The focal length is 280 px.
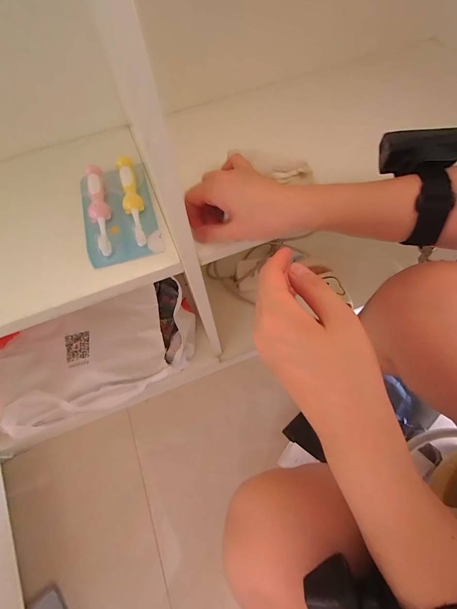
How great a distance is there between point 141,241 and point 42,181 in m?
0.237

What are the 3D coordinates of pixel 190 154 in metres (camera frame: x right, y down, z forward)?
(-0.063, -0.247, 0.463)

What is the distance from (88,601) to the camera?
1.821 feet

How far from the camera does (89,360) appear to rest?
22.10 inches

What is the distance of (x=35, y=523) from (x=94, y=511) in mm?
117

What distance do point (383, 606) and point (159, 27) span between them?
696 millimetres

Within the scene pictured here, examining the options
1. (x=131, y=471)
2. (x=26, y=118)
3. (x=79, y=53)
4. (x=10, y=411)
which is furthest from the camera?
(x=131, y=471)

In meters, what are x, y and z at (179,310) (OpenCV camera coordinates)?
(-0.108, 0.013, 0.616)

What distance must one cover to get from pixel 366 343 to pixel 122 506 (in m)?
0.783

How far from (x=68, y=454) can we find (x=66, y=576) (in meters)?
0.240

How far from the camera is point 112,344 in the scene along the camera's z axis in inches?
23.09

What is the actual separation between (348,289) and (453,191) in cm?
40.5

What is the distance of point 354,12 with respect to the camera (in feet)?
1.446

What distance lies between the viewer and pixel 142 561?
0.626 metres

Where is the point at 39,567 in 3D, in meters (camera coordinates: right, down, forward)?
(-0.376, 0.521, 0.557)

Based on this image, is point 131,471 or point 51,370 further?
point 131,471

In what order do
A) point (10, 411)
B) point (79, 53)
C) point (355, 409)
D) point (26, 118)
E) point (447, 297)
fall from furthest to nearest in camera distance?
1. point (10, 411)
2. point (26, 118)
3. point (79, 53)
4. point (447, 297)
5. point (355, 409)

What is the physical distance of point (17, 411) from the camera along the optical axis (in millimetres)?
558

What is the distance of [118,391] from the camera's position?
1.862 ft

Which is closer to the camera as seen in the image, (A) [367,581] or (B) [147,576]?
(A) [367,581]

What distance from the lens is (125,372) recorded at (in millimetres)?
569

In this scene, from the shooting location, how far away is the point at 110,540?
0.636 metres

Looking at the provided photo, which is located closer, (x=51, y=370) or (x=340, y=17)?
(x=340, y=17)
